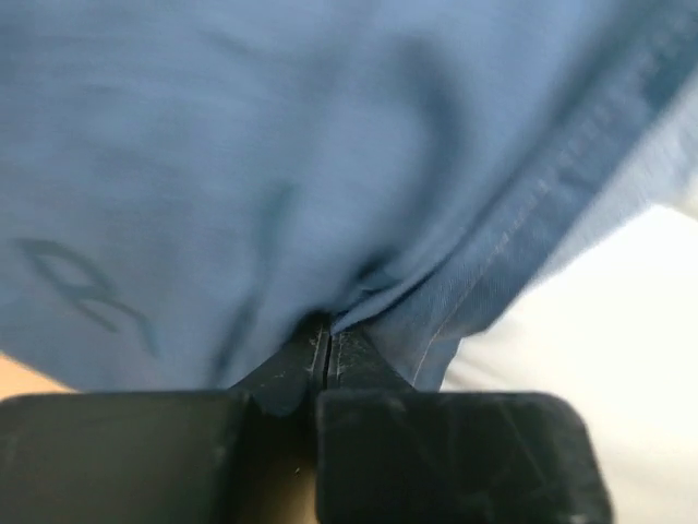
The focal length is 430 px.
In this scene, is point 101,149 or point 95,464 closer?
point 95,464

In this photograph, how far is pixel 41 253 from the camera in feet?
0.601

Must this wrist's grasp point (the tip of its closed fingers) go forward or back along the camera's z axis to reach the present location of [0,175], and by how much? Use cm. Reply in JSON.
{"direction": "forward", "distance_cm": 3.0}

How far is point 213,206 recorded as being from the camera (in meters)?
0.161

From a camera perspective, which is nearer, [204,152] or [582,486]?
[582,486]

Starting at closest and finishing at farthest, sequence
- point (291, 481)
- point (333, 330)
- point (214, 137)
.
point (291, 481)
point (333, 330)
point (214, 137)

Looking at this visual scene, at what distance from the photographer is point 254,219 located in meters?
0.156

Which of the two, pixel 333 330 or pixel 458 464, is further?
pixel 333 330

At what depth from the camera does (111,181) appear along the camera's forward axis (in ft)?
0.561

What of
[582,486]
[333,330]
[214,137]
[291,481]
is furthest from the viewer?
[214,137]

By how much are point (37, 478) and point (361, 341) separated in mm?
81

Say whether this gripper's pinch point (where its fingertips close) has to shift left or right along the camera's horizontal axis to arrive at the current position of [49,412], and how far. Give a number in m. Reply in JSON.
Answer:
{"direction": "left", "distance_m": 0.018}

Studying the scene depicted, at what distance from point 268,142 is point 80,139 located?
0.273ft

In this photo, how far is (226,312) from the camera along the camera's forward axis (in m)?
0.164

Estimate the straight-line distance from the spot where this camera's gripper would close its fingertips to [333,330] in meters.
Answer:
0.032

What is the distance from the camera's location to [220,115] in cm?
15.7

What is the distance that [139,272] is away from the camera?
0.176m

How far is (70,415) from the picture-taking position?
1.32 inches

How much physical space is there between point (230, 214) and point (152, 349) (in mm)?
72

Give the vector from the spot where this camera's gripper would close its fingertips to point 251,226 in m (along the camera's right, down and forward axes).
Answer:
(-0.031, -0.031, 0.007)

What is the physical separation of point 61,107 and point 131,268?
0.071m

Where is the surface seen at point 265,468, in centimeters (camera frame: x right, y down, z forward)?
(-1.0, 2.3, 4.9)

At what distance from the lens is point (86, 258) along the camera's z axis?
18.1cm

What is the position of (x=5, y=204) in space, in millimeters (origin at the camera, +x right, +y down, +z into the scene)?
(-148, -27, 180)

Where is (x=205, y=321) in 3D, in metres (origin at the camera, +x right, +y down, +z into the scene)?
(-0.058, 0.021, 0.168)

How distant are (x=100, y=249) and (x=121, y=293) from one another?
20 millimetres
